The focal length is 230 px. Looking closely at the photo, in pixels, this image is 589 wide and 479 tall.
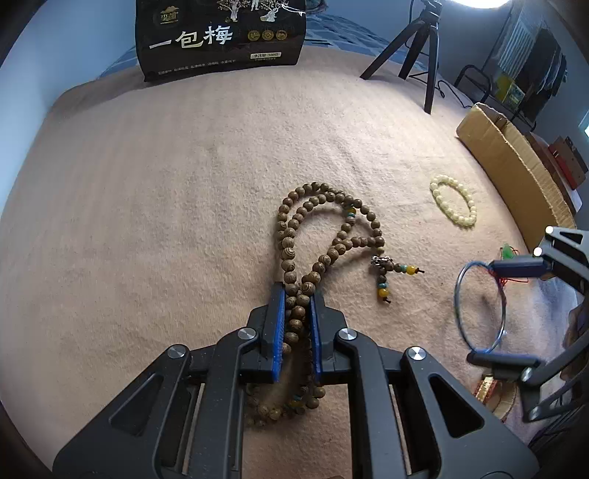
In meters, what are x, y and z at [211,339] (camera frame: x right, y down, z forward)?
(-0.045, 0.056, 0.105)

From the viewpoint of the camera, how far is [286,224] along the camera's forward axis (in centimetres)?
14.0

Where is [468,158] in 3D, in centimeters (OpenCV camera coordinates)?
(23.4, -10.0, 22.9)

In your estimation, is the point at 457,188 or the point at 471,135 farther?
the point at 471,135

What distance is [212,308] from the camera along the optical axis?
112mm

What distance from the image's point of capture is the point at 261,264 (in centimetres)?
12.9

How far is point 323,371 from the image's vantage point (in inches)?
2.53

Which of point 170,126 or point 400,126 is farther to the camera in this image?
point 400,126

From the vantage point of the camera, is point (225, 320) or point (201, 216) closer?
point (225, 320)

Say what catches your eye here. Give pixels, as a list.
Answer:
- brown wooden bead necklace (324,236)

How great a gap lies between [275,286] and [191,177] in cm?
10.2

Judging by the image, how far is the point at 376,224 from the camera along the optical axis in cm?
14.6

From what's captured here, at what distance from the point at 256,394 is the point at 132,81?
41.5 cm

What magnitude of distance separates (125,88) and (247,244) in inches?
12.73

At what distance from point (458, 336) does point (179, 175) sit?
237 mm

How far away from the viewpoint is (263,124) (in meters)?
0.19

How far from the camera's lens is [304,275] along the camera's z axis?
12.9 centimetres

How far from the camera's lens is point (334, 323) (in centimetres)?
8.7
